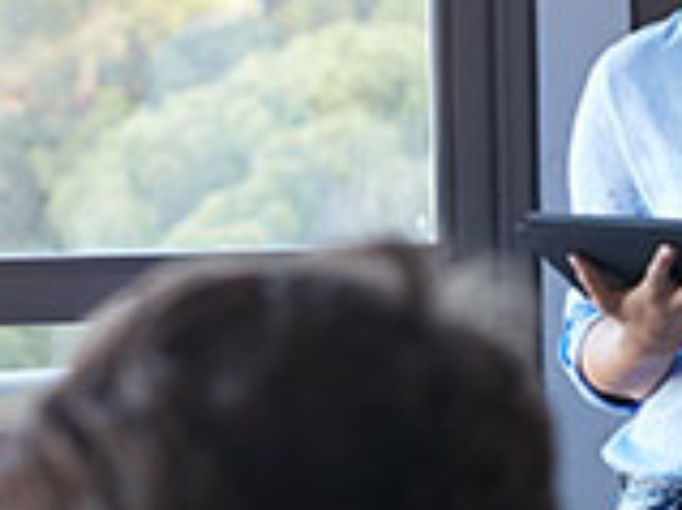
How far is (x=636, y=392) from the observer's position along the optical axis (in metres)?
2.64

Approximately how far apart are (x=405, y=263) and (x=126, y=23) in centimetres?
229

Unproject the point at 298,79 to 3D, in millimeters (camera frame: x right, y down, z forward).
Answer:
(-54, -226, 3375)

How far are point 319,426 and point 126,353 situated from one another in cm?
10

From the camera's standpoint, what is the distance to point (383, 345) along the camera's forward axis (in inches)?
38.1

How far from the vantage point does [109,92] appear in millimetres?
3308

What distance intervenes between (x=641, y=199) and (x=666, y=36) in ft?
0.58

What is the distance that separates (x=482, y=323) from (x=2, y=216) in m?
2.26

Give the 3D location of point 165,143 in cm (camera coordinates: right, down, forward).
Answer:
(-22, -14, 333)

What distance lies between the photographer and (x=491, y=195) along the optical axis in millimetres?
3399

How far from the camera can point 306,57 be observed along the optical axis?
11.1ft

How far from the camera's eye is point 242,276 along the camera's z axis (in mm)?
1035

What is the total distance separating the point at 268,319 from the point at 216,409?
0.05 m

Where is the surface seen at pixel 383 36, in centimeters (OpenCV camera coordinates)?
(6, -28, 340)

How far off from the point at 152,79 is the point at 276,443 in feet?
7.92

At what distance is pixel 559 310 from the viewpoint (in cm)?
337

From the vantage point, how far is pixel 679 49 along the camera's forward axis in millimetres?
2731

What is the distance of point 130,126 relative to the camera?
3318mm
